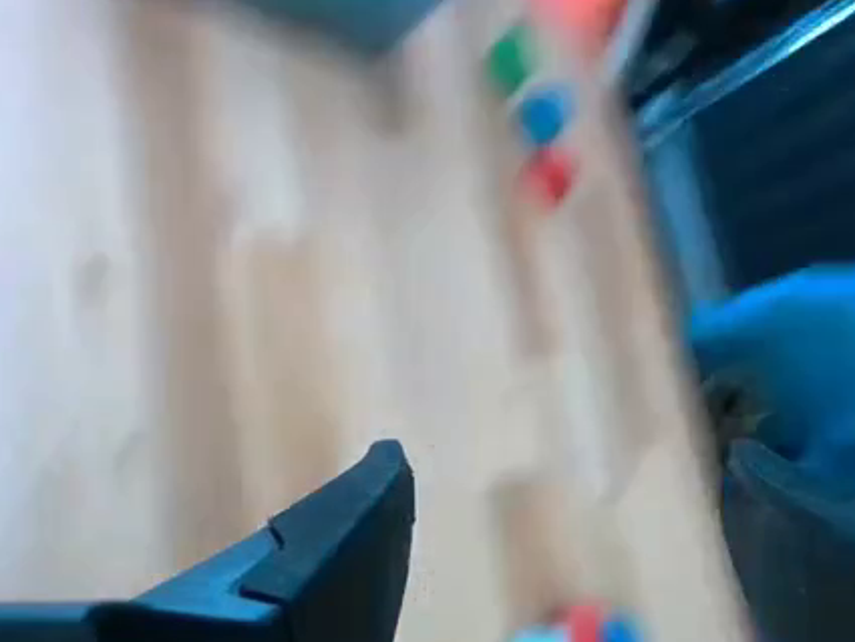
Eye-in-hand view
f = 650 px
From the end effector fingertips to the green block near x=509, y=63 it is four hundred thirty-one millimetres.
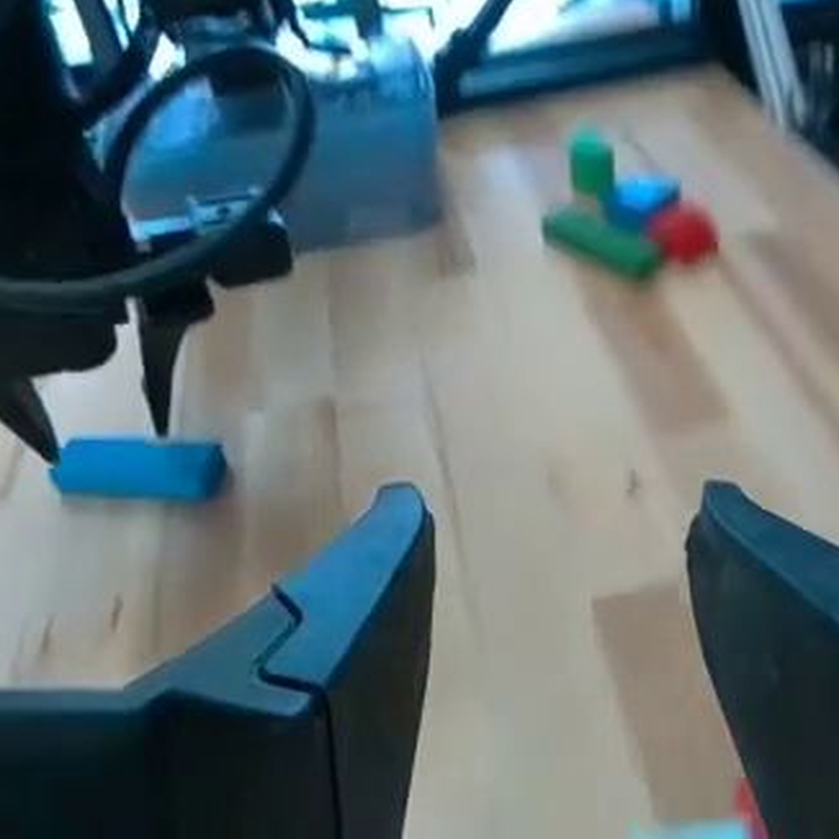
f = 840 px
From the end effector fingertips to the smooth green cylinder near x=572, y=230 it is three hundred eighty-five millimetres.
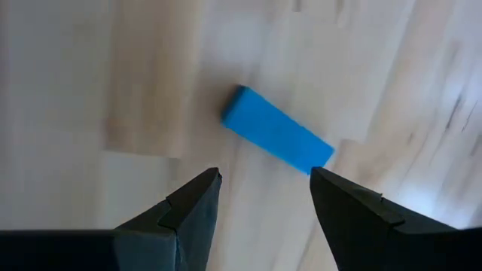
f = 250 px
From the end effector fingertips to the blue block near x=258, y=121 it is forty-seven millimetres.
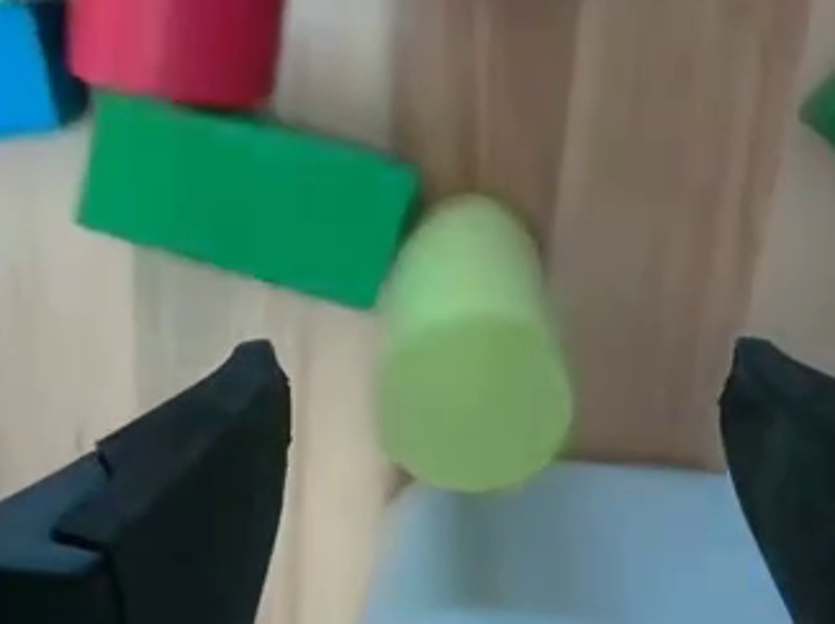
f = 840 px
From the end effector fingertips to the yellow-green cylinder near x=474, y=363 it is eight millimetres.
